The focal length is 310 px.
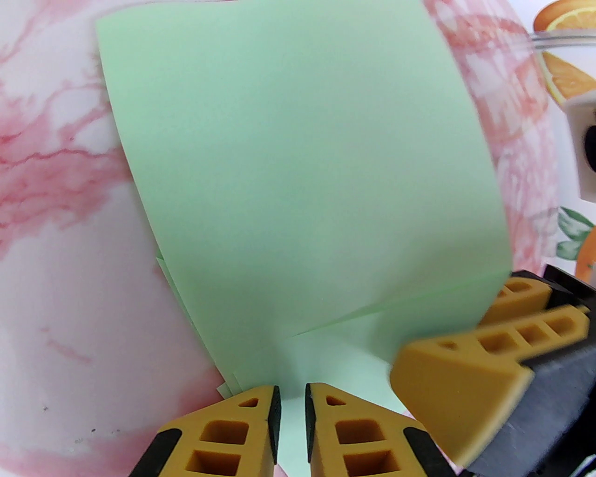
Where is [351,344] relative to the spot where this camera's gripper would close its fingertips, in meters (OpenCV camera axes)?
(0.025, -0.013, 0.003)

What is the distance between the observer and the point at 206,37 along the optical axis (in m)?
0.066

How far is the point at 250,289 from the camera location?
0.268 ft

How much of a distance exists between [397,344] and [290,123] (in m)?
0.078

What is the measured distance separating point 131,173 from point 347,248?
0.204 ft

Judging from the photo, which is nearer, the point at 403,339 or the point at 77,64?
the point at 77,64

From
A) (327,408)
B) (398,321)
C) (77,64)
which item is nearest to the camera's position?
(77,64)

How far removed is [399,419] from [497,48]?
31.3cm

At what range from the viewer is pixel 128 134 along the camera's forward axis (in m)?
0.063

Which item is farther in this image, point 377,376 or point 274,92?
point 377,376

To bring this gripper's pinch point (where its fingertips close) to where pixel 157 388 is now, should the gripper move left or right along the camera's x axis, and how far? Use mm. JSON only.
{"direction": "left", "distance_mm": 30}

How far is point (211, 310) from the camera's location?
0.257 ft

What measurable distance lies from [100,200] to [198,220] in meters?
0.025

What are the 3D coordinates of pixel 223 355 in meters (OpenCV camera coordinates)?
(-0.018, 0.032, 0.082)

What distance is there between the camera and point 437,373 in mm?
70

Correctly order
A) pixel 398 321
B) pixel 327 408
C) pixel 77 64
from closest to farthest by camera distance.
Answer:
1. pixel 77 64
2. pixel 327 408
3. pixel 398 321

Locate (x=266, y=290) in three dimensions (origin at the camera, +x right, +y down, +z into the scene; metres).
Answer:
(-0.006, 0.013, 0.083)

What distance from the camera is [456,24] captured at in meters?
0.149

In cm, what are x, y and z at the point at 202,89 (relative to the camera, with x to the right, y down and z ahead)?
(-2.1, -3.7, 6.8)

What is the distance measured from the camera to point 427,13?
0.411 feet

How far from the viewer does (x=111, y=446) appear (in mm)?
64

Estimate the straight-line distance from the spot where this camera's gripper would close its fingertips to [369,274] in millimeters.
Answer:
46

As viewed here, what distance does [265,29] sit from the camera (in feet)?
0.240

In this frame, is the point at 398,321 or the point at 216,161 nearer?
the point at 216,161

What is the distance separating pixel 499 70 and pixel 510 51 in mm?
99

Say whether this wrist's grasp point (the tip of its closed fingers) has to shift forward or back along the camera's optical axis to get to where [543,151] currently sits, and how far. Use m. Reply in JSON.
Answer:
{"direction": "forward", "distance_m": 0.212}
